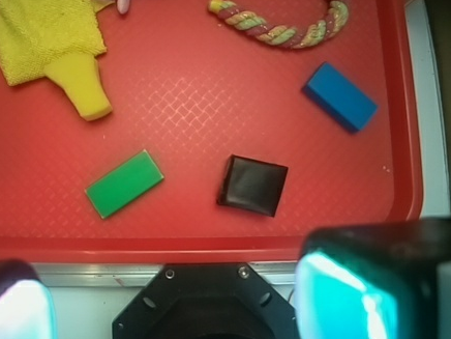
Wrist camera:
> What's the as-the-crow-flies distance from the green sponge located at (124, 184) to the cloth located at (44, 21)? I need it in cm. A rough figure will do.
15 centimeters.
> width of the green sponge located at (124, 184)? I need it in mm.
29 millimeters.
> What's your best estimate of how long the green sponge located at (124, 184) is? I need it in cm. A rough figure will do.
6 centimeters.
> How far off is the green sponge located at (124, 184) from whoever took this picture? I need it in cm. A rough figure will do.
28 centimeters.
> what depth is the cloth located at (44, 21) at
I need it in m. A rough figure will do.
0.28 meters.
